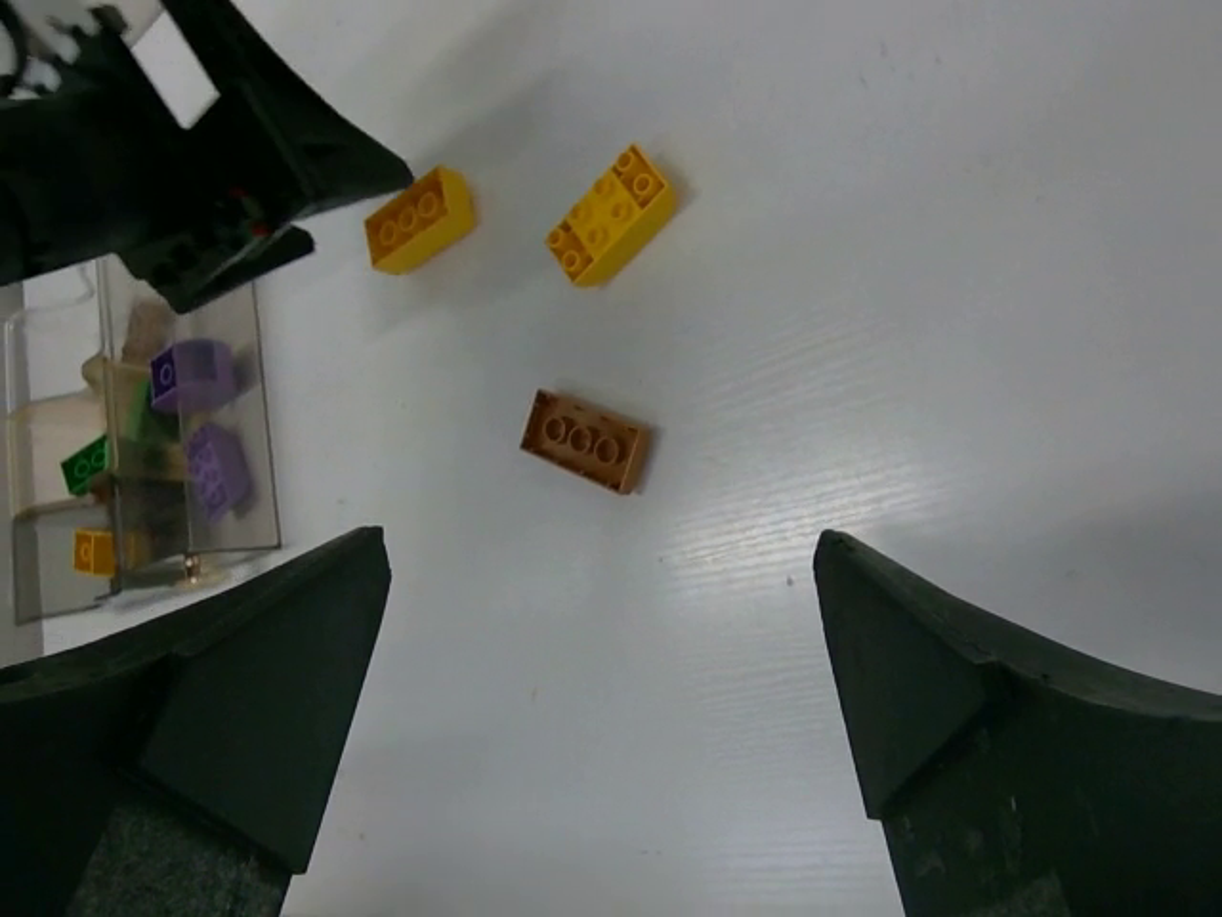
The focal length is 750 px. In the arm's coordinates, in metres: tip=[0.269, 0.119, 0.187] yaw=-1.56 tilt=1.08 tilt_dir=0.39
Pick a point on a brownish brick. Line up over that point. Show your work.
Brownish brick: at (589, 440)
Spot straight below the gripper: (863, 537)
Error right in the image ≈ -0.125 m
Error up in the image ≈ 0.043 m
Image right, in the arm's axes = (cos(yaw), sin(yaw)) = (cos(-1.56), sin(-1.56)) = (0.011, -1.000)
Image up, in the arm's axes = (-sin(yaw), cos(yaw)) = (1.000, 0.011)
Move = error right * image right + error up * image up = -0.125 * (0.011, -1.000) + 0.043 * (1.000, 0.011) = (0.042, 0.125) m
Target = tip + move = (0.269, 0.119) + (0.042, 0.125) = (0.311, 0.244) m
Distance to move = sqrt(0.042^2 + 0.125^2) = 0.132 m
Already lined up (within 0.02 m)? 0.132 >= 0.02, so no
